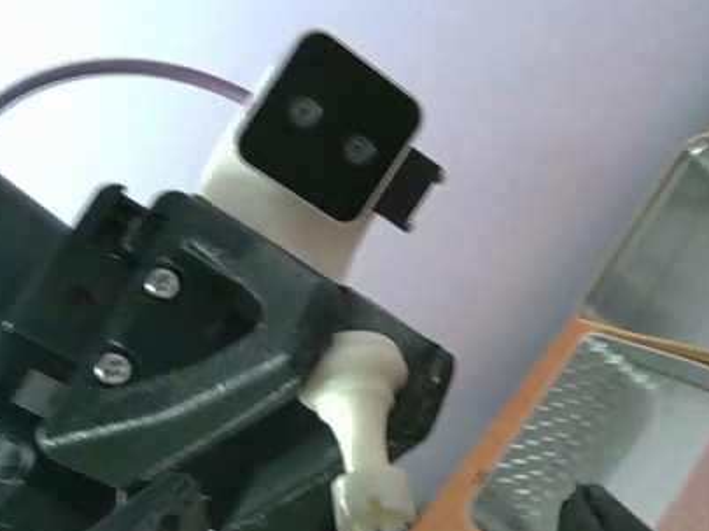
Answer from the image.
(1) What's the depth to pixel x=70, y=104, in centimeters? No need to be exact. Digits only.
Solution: 62
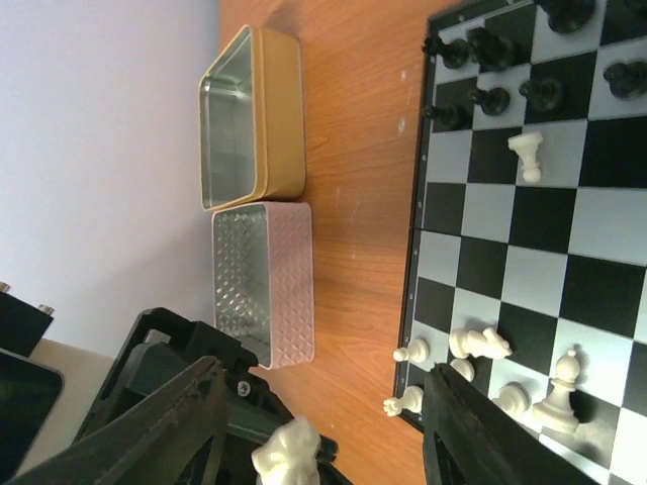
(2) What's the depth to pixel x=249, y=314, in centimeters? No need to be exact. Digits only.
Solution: 54
